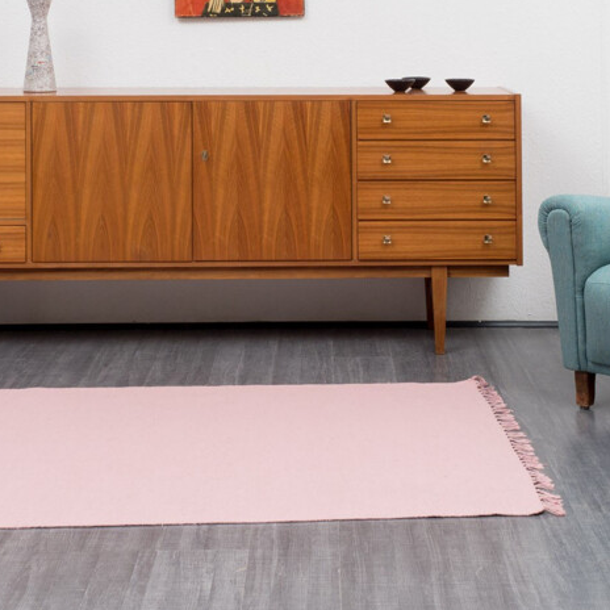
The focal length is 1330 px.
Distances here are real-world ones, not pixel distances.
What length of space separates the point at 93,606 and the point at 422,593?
1.93 ft

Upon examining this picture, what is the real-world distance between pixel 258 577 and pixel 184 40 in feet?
9.09

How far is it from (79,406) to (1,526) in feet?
3.21

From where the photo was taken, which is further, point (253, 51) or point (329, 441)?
point (253, 51)

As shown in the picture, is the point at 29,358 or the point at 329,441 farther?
the point at 29,358

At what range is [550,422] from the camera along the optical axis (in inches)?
140

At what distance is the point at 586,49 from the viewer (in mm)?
4762

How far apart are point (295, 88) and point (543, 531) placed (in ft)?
8.21

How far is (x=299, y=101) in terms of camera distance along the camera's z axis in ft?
14.5

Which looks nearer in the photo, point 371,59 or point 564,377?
point 564,377

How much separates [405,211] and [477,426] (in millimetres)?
1156

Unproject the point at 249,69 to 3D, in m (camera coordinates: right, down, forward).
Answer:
(-0.20, -0.86, 4.83)

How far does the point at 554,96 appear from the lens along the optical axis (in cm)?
480

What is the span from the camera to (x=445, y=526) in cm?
275

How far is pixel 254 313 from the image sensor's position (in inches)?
196

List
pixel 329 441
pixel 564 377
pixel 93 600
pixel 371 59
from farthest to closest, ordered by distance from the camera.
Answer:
pixel 371 59 → pixel 564 377 → pixel 329 441 → pixel 93 600

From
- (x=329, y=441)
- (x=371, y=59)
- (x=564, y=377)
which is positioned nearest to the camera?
(x=329, y=441)

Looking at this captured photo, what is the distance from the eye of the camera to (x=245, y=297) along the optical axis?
196 inches

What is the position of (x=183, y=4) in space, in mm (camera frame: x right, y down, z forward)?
(-438, -1083, 4776)

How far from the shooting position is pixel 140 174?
4.44 m

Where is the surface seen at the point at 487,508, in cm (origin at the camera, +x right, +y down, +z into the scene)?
(39, 44, 284)

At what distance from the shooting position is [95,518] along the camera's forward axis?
284cm

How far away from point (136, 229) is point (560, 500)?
2.05 metres
